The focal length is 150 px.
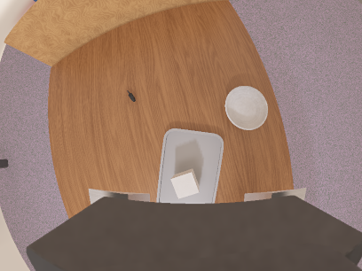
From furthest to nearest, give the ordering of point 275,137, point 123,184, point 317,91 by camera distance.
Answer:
point 317,91, point 123,184, point 275,137

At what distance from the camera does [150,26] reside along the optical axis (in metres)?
0.38

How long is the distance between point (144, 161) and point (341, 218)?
1.88 m

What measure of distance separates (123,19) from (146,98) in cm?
31.1

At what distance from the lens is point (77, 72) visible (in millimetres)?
402

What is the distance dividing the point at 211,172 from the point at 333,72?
5.196ft

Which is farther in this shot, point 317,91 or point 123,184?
point 317,91

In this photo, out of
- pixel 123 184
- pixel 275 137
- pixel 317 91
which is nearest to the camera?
pixel 275 137

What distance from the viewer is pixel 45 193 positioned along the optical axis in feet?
3.77

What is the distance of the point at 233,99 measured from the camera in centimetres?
33.0

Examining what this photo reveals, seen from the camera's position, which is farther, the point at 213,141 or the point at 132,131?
the point at 132,131

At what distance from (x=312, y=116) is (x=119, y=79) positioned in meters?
1.26

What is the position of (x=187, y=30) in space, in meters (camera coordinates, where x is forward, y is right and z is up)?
(0.361, 0.015, 0.292)

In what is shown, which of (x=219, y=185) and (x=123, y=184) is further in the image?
(x=123, y=184)

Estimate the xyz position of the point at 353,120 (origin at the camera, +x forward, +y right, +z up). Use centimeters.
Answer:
(79.1, 162.9, 15.6)

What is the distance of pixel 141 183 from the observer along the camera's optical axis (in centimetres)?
35.6

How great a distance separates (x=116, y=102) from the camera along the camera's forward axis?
1.227ft

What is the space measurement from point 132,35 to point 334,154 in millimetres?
1560

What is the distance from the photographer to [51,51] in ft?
1.20

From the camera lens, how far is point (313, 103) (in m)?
0.87

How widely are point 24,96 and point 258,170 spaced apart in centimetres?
259.8

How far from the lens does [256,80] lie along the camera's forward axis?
0.33 metres

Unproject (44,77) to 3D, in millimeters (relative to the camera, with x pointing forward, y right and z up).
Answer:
(1228, -1626, 690)
